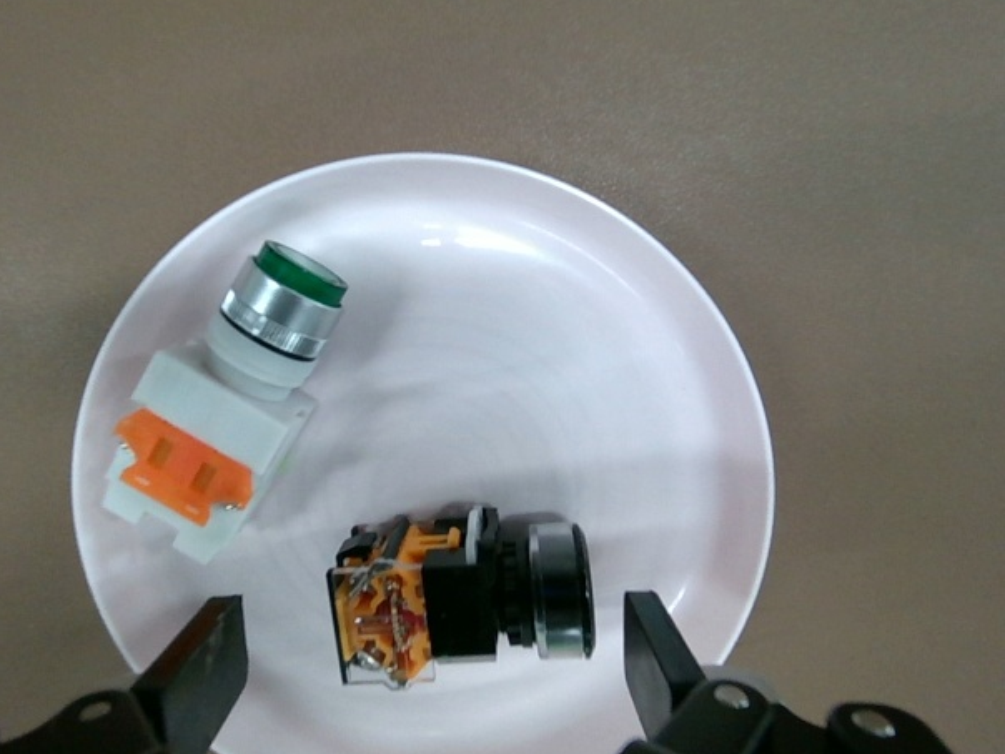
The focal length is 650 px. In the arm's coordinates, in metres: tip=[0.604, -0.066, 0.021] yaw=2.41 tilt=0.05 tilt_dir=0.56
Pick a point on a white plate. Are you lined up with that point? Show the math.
White plate: at (639, 353)
Spot straight below the gripper: (433, 604)
Error right in the image ≈ 0.056 m
Error up in the image ≈ 0.061 m
Image right, in the arm's axes = (cos(yaw), sin(yaw)) = (cos(2.41), sin(2.41)) = (-0.744, 0.668)
Image up, in the arm's axes = (-sin(yaw), cos(yaw)) = (-0.668, -0.744)
Move = error right × image right + error up × image up = 0.056 × (-0.744, 0.668) + 0.061 × (-0.668, -0.744) = (-0.082, -0.008) m
New position = tip + move = (0.604, -0.066) + (-0.082, -0.008) = (0.522, -0.074) m
Length of the move = √((-0.082)² + (-0.008)²) = 0.082 m
Lined up (within 0.02 m)? 0.082 ≥ 0.02, so no
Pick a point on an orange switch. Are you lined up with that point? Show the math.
Orange switch: at (458, 595)
Spot straight below the gripper: (433, 604)
Error right in the image ≈ 0.007 m
Error up in the image ≈ 0.004 m
Image right, in the arm's axes = (cos(yaw), sin(yaw)) = (cos(2.41), sin(2.41)) = (-0.744, 0.668)
Image up, in the arm's axes = (-sin(yaw), cos(yaw)) = (-0.668, -0.744)
Move = error right × image right + error up × image up = 0.007 × (-0.744, 0.668) + 0.004 × (-0.668, -0.744) = (-0.008, 0.002) m
New position = tip + move = (0.604, -0.066) + (-0.008, 0.002) = (0.596, -0.064) m
Length of the move = √((-0.008)² + 0.002²) = 0.008 m
Lined up (within 0.02 m)? 0.008 < 0.02, so yes
